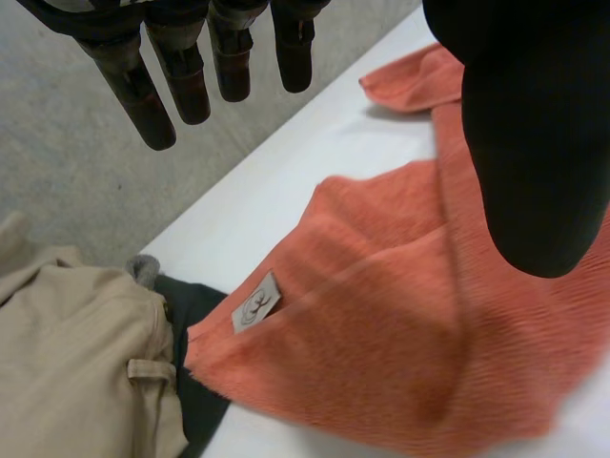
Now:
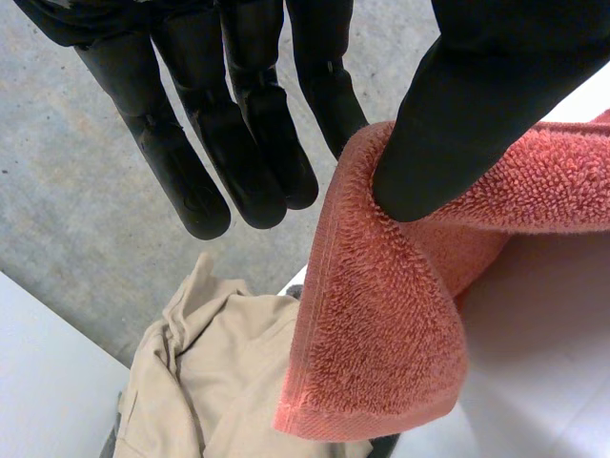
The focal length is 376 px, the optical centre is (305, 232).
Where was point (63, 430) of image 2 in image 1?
out of view
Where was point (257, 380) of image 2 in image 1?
[48, 373]
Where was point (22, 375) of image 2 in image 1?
out of view
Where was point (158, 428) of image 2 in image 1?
out of view
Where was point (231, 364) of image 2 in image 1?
[25, 353]
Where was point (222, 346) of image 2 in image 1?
[18, 330]
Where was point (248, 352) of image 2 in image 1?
[53, 336]
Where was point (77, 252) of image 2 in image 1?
out of view
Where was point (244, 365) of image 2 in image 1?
[42, 354]
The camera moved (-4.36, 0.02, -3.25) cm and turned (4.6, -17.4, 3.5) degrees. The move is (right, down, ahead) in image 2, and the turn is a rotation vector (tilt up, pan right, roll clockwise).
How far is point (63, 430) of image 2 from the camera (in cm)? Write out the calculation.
Same point in image 1: out of view, so can't triangulate
Depth ≈ 45.8 cm
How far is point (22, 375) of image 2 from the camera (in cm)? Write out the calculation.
Same point in image 1: out of view, so can't triangulate
Depth ≈ 48.0 cm
